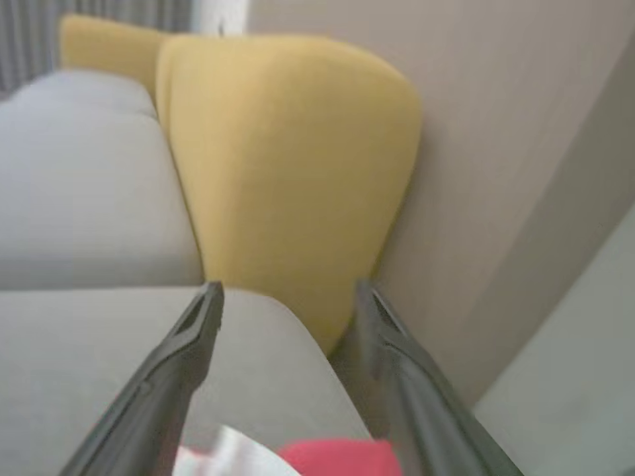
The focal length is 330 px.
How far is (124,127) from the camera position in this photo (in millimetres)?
1084

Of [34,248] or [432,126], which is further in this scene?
[432,126]

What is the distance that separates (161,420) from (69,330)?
0.313 metres

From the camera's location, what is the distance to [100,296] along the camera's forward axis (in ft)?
1.152

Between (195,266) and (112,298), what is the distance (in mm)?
202

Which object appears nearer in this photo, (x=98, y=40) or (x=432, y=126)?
(x=432, y=126)

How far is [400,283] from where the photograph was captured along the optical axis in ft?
1.960

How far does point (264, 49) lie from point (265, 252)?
0.284 m

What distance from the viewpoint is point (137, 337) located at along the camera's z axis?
30.8cm

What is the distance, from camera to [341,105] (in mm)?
447

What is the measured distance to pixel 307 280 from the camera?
54.6 centimetres

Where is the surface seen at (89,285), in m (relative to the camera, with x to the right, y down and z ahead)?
(-0.333, 0.068, 0.442)

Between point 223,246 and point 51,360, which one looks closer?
point 51,360

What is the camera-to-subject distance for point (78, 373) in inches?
9.79

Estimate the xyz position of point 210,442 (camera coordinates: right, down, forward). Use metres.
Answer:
(-0.083, 0.160, 0.236)

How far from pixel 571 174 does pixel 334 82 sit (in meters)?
0.296

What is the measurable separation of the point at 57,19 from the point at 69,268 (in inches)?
129.17

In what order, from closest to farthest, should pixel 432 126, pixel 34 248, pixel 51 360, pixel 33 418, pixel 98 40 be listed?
pixel 33 418, pixel 51 360, pixel 34 248, pixel 432 126, pixel 98 40

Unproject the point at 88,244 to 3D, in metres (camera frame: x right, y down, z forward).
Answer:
(-0.347, 0.008, 0.462)

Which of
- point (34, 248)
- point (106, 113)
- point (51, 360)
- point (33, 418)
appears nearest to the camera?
point (33, 418)

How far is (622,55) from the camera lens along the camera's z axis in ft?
1.110

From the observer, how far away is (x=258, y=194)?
0.463 metres

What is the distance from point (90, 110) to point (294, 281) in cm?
117.8
